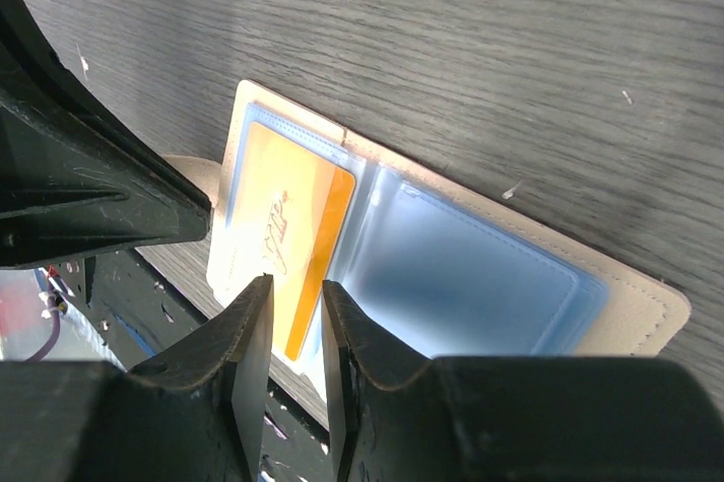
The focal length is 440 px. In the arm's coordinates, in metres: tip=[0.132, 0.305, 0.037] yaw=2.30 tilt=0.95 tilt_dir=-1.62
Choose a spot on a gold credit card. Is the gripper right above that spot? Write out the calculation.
Gold credit card: at (294, 188)
Spot straight below the gripper: (329, 276)
Error right in the picture: about -0.018 m
Error up in the picture: about 0.031 m
Picture right, in the arm's axes = (cos(yaw), sin(yaw)) = (cos(2.30), sin(2.30)) = (-0.666, 0.746)
Picture up, in the arm's axes = (-sin(yaw), cos(yaw)) = (-0.746, -0.666)
Move = error right * picture right + error up * picture up = -0.018 * (-0.666, 0.746) + 0.031 * (-0.746, -0.666) = (-0.011, -0.034) m
Goal = tip + move = (0.132, 0.305) + (-0.011, -0.034) = (0.121, 0.271) m
Length of the move = sqrt((-0.011)^2 + (-0.034)^2) = 0.036 m
Lined up (within 0.02 m)? 0.036 >= 0.02, so no
